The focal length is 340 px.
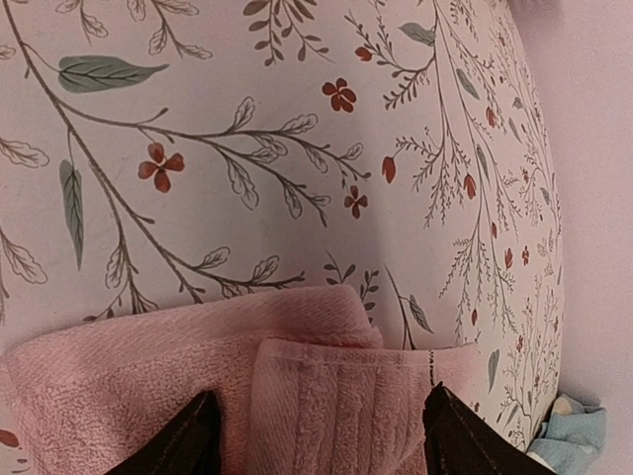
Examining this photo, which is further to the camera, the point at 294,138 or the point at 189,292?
the point at 294,138

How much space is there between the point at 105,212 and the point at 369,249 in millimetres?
99

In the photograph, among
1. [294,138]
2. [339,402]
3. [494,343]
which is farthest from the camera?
[494,343]

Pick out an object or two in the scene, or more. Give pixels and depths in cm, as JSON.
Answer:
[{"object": "blue towel", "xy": [568, 435], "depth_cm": 26.6}, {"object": "pink towel", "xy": [297, 386], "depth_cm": 9.3}]

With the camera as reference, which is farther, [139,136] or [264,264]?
[264,264]

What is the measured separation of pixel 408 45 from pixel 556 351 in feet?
1.224

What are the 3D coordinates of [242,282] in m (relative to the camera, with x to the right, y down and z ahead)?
(-0.024, 0.015, 0.105)

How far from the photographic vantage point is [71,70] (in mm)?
74

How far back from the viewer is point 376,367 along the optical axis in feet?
0.336

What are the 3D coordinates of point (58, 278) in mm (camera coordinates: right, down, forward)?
(-70, 12, 72)

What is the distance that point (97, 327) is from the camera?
0.243ft

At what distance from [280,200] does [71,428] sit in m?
0.099

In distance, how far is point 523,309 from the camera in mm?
243

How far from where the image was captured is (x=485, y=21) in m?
0.243

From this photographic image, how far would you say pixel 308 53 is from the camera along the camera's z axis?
0.407 ft

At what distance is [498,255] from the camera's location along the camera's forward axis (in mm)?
212

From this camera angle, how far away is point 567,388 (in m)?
0.349

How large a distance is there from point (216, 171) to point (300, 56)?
0.061 metres
